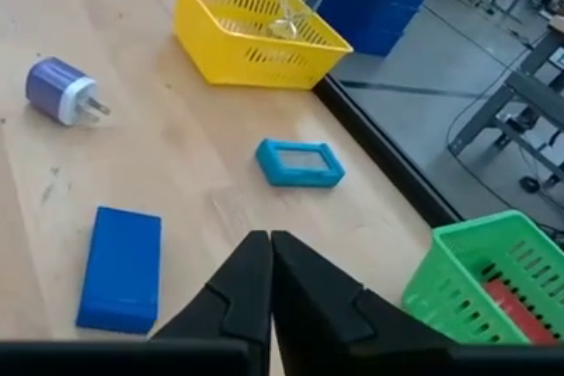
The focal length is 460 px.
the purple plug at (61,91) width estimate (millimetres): 35
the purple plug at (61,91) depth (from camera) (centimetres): 27.9
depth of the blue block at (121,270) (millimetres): 216
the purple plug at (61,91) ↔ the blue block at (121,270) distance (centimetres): 12.5
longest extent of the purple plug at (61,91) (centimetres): 5.0
